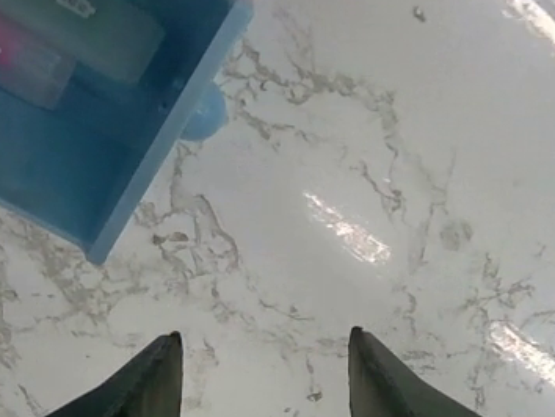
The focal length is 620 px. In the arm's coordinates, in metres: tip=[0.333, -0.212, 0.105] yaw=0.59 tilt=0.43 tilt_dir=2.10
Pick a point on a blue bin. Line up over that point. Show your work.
Blue bin: at (71, 166)
Spot straight below the gripper: (260, 209)
Error right in the picture ≈ -0.056 m
Error up in the picture ≈ 0.030 m
Picture right, in the arm's axes = (cos(yaw), sin(yaw)) = (cos(0.59), sin(0.59)) = (0.831, 0.556)
Picture up, in the arm's axes = (-sin(yaw), cos(yaw)) = (-0.556, 0.831)
Move = error right × picture right + error up × picture up = -0.056 × (0.831, 0.556) + 0.030 × (-0.556, 0.831) = (-0.063, -0.006) m
Goal = tip + move = (0.333, -0.212) + (-0.063, -0.006) = (0.270, -0.218) m
Length of the move = √((-0.063)² + (-0.006)²) = 0.063 m
Lined up to begin with (within 0.02 m)? 0.063 ≥ 0.02, so no
